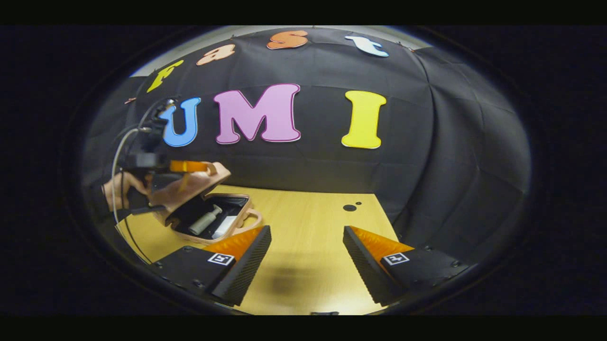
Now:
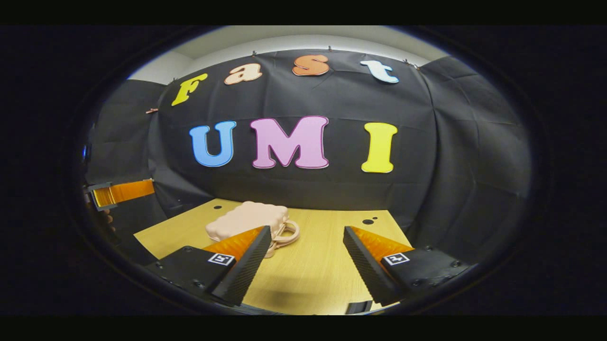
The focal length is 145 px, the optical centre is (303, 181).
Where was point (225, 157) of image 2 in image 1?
[190, 135]
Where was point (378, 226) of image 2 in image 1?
[362, 213]
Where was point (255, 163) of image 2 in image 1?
[218, 138]
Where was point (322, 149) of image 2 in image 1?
[292, 119]
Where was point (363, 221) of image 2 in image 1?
[344, 207]
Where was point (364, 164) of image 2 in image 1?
[345, 137]
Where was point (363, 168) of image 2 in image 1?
[343, 142]
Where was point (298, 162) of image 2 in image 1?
[264, 135]
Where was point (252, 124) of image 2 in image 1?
[215, 98]
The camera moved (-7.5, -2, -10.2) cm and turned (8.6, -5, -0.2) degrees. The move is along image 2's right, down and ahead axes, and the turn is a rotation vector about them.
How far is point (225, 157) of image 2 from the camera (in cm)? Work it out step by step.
Same point in image 1: (190, 135)
Lens distortion: too large to triangulate
Depth ~ 64.5 cm
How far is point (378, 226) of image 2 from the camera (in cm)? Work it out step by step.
Same point in image 1: (362, 213)
Lens distortion: too large to triangulate
Depth ~ 53.9 cm
